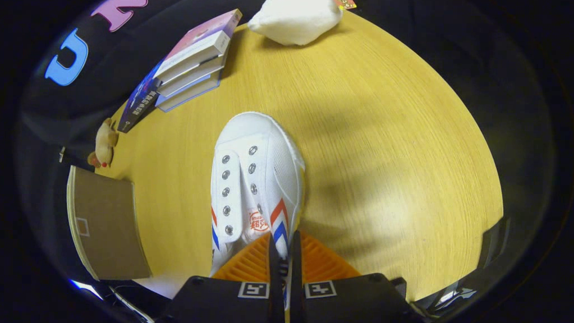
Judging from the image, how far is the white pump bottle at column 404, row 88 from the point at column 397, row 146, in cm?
not in frame

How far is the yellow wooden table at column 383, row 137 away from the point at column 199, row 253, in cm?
around 30.2 cm

